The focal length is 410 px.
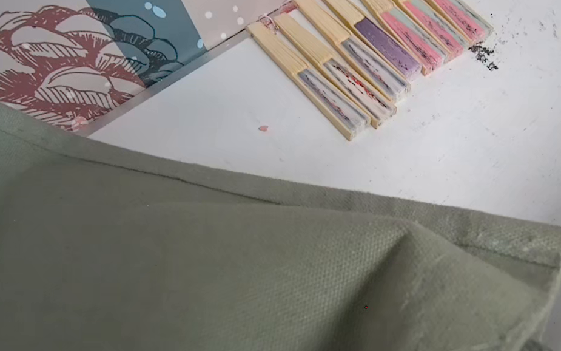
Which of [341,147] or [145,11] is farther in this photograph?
[145,11]

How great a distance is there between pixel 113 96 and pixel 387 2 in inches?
13.85

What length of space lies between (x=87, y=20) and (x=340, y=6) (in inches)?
10.98

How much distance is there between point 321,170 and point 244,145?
91 mm

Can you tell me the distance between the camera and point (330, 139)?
0.441 meters

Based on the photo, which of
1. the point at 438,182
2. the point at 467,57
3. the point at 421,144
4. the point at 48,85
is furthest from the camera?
the point at 48,85

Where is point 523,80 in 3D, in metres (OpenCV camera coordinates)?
(0.276, -0.103, 0.427)

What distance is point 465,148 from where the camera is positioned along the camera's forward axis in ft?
1.308

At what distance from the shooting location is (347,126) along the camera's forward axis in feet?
1.426

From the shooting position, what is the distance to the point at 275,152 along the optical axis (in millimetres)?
447

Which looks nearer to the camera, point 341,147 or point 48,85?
point 341,147

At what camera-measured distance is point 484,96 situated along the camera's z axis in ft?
1.400

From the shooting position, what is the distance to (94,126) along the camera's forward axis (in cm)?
54.0

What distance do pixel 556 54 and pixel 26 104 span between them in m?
0.592

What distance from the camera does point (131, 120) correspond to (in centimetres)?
51.2

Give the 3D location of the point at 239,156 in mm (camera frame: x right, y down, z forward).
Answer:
(-38, -17, 454)

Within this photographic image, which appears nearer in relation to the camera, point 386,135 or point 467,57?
point 386,135

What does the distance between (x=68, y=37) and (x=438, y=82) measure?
395 millimetres

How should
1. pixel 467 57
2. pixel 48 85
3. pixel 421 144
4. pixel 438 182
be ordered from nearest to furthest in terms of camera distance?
1. pixel 438 182
2. pixel 421 144
3. pixel 467 57
4. pixel 48 85

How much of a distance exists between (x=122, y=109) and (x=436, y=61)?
1.210 ft

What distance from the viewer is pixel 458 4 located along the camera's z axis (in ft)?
1.651

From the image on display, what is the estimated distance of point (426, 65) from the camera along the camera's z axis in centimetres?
45.7

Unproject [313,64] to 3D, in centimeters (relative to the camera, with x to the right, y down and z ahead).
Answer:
(4.3, -12.1, 49.1)
